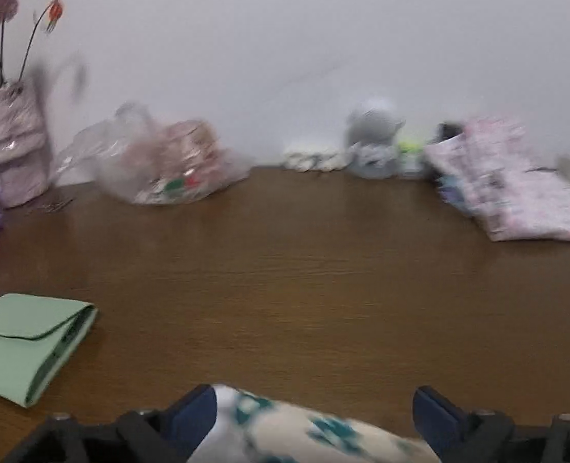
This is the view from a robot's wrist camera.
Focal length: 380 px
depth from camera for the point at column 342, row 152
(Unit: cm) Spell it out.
Sixty-six centimetres
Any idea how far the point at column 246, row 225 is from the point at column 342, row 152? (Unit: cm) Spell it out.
Twenty-eight centimetres
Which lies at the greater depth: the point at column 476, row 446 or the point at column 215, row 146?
The point at column 215, row 146
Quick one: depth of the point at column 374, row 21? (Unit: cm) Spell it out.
Fifty-seven centimetres
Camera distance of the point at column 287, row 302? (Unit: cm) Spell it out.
Thirty-two centimetres
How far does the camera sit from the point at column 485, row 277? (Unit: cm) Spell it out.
Thirty-five centimetres
